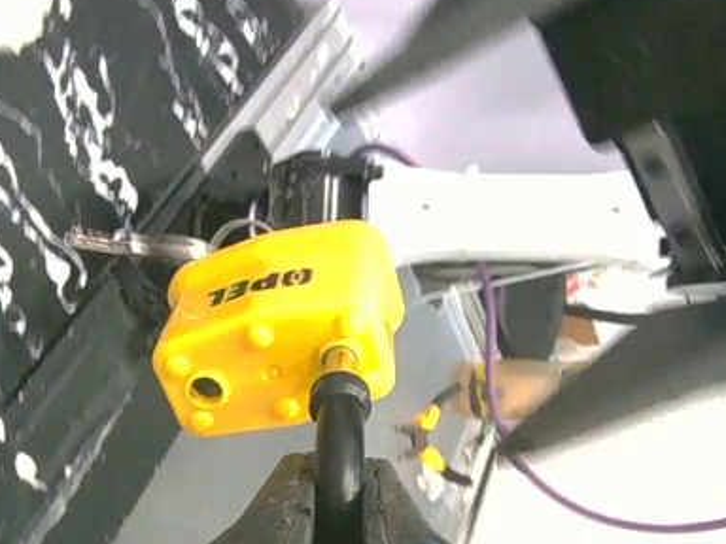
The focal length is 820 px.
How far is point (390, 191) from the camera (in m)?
0.525
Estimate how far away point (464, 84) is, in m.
0.780
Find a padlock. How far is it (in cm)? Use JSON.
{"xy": [290, 297], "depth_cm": 15.4}
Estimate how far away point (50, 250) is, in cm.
50.3
